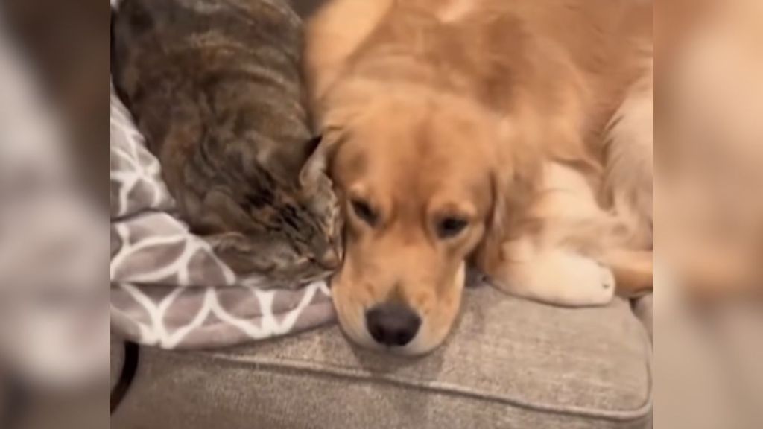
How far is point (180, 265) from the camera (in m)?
0.919
